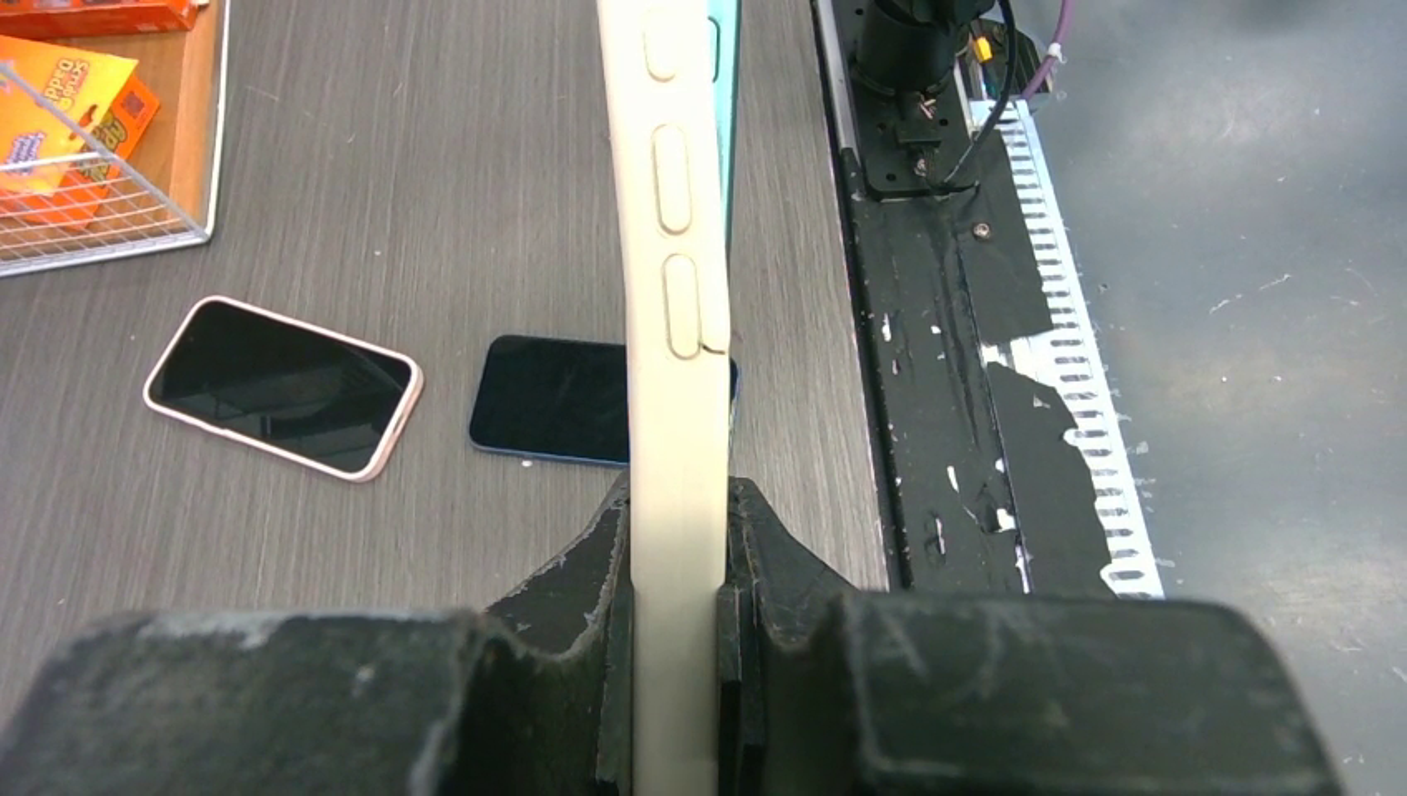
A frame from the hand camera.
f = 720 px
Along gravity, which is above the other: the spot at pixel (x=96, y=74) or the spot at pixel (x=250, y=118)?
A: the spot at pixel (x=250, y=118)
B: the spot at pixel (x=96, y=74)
B
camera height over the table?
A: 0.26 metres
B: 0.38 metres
B
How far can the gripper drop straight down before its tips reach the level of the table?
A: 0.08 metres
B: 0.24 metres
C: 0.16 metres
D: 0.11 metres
B
